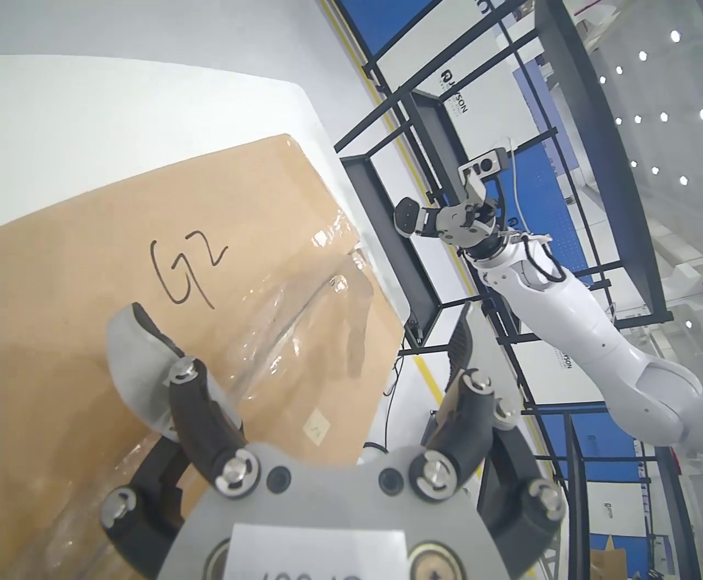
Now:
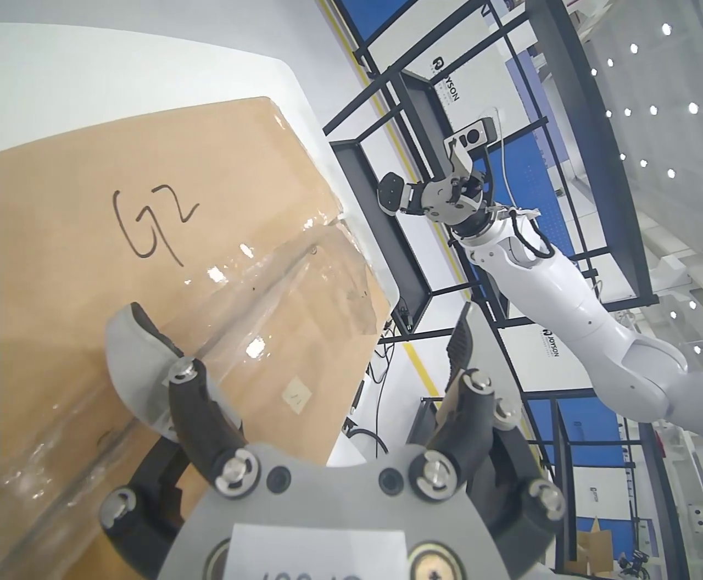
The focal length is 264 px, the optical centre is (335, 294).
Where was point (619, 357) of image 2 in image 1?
[633, 380]
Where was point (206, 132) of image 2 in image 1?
[233, 175]
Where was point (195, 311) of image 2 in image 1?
[224, 350]
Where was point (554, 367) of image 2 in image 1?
[567, 380]
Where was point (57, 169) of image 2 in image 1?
[99, 223]
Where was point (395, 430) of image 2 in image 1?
[403, 442]
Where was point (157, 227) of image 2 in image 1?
[191, 273]
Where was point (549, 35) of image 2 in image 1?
[559, 54]
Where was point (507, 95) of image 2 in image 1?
[516, 106]
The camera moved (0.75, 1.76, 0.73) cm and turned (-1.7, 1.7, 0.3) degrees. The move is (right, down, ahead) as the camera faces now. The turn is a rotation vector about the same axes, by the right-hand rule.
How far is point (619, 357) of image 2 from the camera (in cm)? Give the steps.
Match in image 1: (633, 380)
Lens distortion: too large to triangulate
Estimated depth ≈ 36.0 cm
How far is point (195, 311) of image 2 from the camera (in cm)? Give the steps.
Match in image 1: (224, 350)
Lens distortion: small
Without the rotation = (224, 350) rotated by (1.7, -1.7, -0.3) degrees = (216, 343)
Parallax in y = 343 − 311 = 32 px
Pixels from centre = 343 − 294 = 49 px
Depth = (focal length × move down − pixels from centre × move ahead) ÷ parallax = (264 × 1.76 − 49 × 0.73) ÷ 32 = (464.64 − 35.77) ÷ 32 = 428.87 ÷ 32 = 13.4 cm
